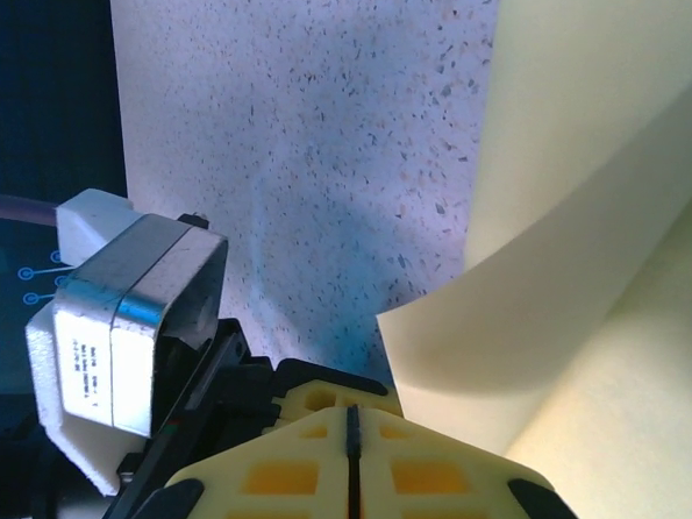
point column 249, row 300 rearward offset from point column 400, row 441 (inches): 8.5
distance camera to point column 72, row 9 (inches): 20.6
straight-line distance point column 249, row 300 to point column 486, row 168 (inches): 7.8
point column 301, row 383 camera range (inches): 6.1
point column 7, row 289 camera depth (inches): 23.5
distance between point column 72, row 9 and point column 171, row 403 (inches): 23.1
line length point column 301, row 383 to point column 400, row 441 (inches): 3.4
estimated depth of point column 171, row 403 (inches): 4.7
